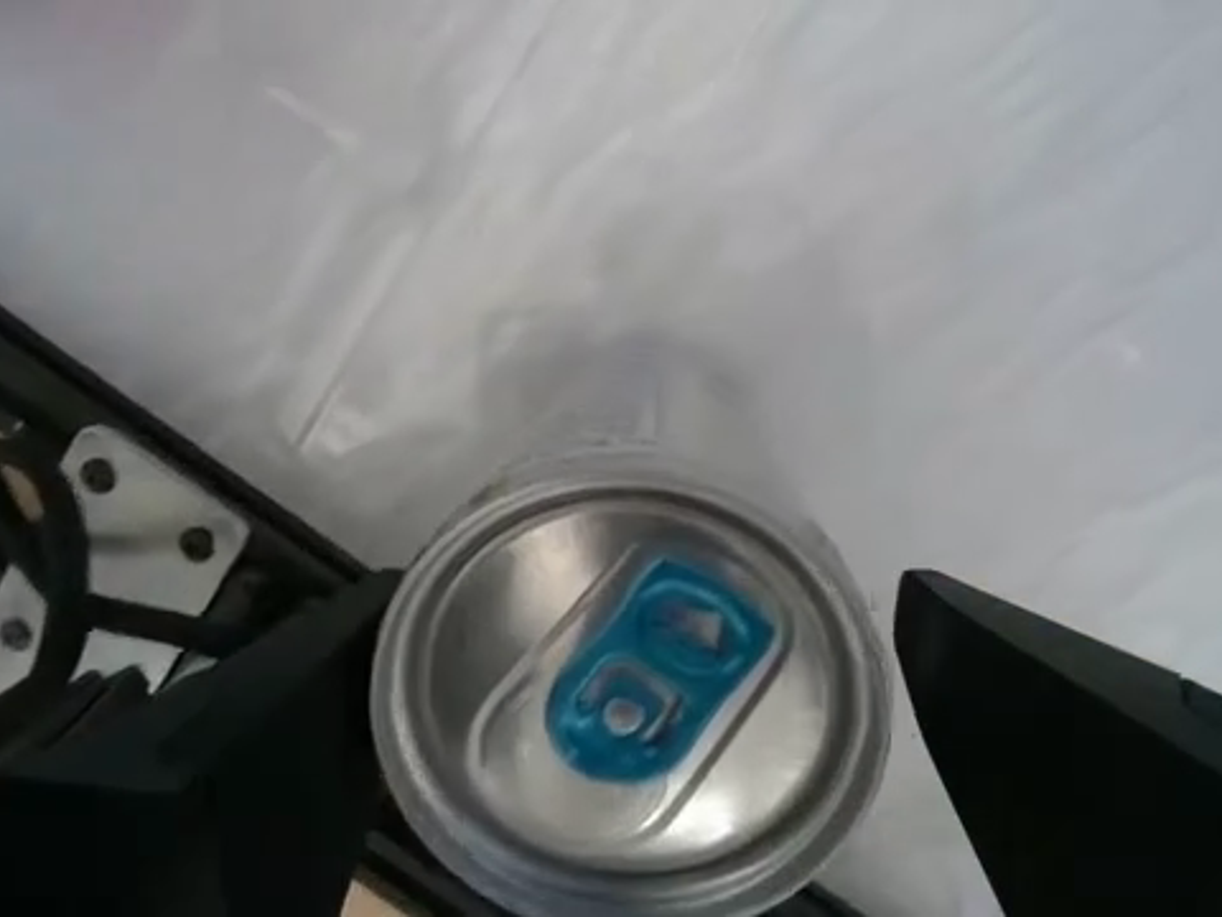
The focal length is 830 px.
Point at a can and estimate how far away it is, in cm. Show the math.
Pixel: (632, 686)
Endpoints: (372, 680), (887, 680)
Span in the image = 887 − 372 = 515 px
Physical span ≈ 5.4 cm
Depth = focal length × physical span ÷ span in the image = 830 × 5.4 ÷ 515 = 8.7 cm
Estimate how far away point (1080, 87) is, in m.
0.185
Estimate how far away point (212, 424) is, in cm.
22.8
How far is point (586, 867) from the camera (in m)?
0.089
